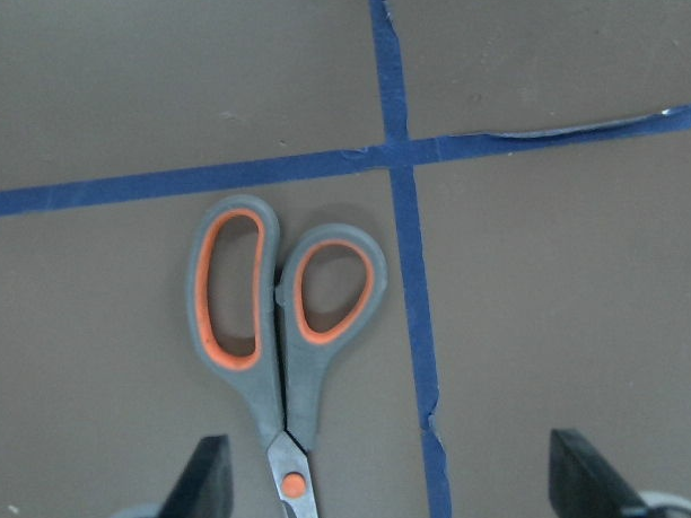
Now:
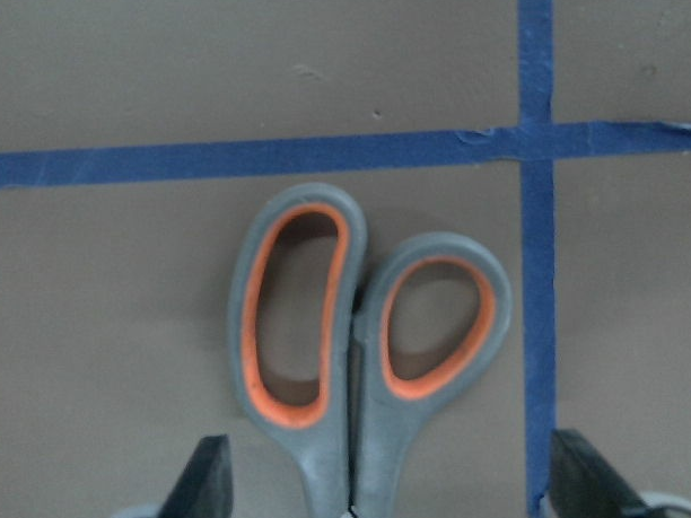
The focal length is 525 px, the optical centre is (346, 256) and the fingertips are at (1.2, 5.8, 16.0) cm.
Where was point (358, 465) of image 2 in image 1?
[287, 395]
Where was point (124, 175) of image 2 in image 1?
[107, 198]
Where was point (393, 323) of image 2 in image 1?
[306, 291]
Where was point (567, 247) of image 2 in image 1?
[429, 228]
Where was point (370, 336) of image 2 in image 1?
[287, 301]
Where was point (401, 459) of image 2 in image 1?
[318, 388]
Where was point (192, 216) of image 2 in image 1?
[155, 224]
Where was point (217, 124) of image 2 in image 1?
[169, 158]
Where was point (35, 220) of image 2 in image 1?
[47, 235]
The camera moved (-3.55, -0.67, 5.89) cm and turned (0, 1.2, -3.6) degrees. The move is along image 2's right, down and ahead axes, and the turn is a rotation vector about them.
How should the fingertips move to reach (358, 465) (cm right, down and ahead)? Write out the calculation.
Same point in image 1: (287, 395)
Lens distortion: small
Without the rotation = (287, 395) rotated by (0, -1.2, 3.6) degrees = (267, 391)
Disparity in x = 267 - 358 = -91 px
Pixels from centre = 267 - 346 = -79 px
Depth = (focal length · move right - pixels from centre · move ahead) / disparity = (525 · (-3.55) - (-79) · 5.89) / (-91) = (-1863.75 - (-465.31)) / (-91) = -1398.44 / (-91) = 15.4 cm
Right of the camera = (x - centre x) · depth / focal length = (358 - 346) · 15.4 / 525 = 0.4 cm
Down from the camera = (y - centre y) · depth / focal length = (465 - 256) · 15.4 / 525 = 6.1 cm
Offset = (right, down, depth) - fingertips = (0.4, 6.1, 15.4) - (1.2, 5.8, 16.0) = (-0.8, 0.3, -0.6) cm
Between the fingers? yes
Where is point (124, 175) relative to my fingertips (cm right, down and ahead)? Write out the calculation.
Same point in image 1: (107, 198)
Lens distortion: small
Without the rotation = (107, 198) rotated by (0, -1.2, 3.6) degrees = (98, 182)
Disparity in x = 98 - 124 = -26 px
Pixels from centre = 98 - 346 = -248 px
Depth = (focal length · move right - pixels from centre · move ahead) / disparity = (525 · (-3.55) - (-248) · 5.89) / (-26) = (-1863.75 - (-1460.72)) / (-26) = -403.03 / (-26) = 15.5 cm
Right of the camera = (x - centre x) · depth / focal length = (124 - 346) · 15.5 / 525 = -6.6 cm
Down from the camera = (y - centre y) · depth / focal length = (175 - 256) · 15.5 / 525 = -2.4 cm
Offset = (right, down, depth) - fingertips = (-6.6, -2.4, 15.5) - (1.2, 5.8, 16.0) = (-7.8, -8.2, -0.5) cm
Between the fingers? no
